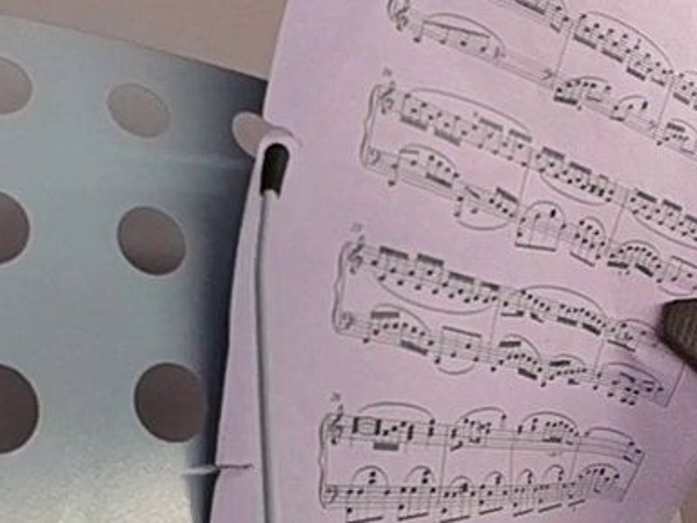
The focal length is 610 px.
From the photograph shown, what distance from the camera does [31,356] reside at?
119 millimetres

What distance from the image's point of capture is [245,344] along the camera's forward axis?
15.5 centimetres

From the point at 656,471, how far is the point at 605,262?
0.314 ft

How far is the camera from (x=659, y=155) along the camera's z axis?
0.20m

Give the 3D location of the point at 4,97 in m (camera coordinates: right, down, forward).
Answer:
(-0.088, -0.044, 0.137)

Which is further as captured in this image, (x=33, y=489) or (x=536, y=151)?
(x=536, y=151)

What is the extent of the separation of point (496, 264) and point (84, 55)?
0.469 ft

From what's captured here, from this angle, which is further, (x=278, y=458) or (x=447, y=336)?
(x=447, y=336)

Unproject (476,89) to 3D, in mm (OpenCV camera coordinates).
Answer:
(40, -53, 183)

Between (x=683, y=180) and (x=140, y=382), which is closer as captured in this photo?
(x=140, y=382)

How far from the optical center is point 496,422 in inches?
7.73

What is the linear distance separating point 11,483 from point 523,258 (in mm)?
164

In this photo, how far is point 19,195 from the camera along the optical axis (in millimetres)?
131

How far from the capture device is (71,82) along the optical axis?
155 millimetres

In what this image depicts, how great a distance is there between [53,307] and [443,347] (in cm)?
11.5

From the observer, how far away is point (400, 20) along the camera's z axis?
0.17 m

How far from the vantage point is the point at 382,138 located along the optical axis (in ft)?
0.57

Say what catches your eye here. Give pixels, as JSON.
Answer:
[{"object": "thin white page-holder wire", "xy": [264, 378]}]
